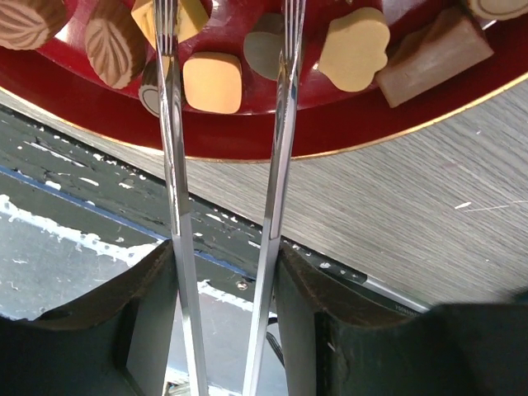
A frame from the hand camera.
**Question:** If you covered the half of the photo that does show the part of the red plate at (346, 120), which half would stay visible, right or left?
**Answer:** left

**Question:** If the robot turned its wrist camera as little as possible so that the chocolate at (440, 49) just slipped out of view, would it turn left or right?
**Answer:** left

